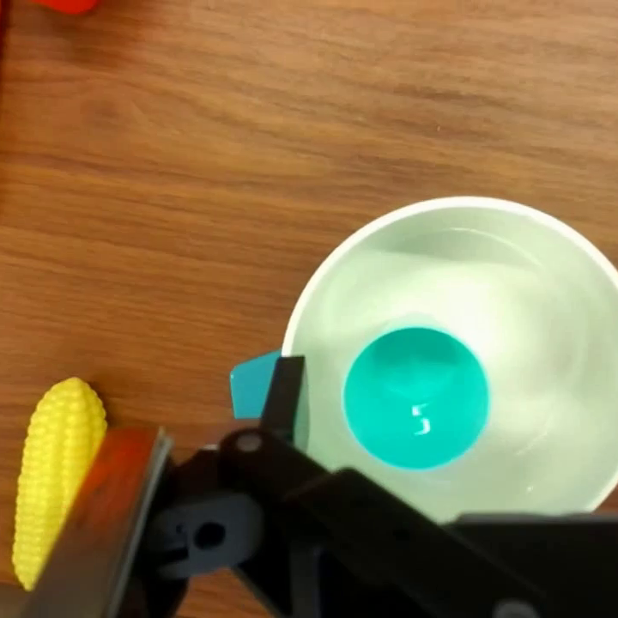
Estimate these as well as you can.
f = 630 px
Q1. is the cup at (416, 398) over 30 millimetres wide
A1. yep

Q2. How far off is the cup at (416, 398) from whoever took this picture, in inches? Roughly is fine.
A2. ~9 inches

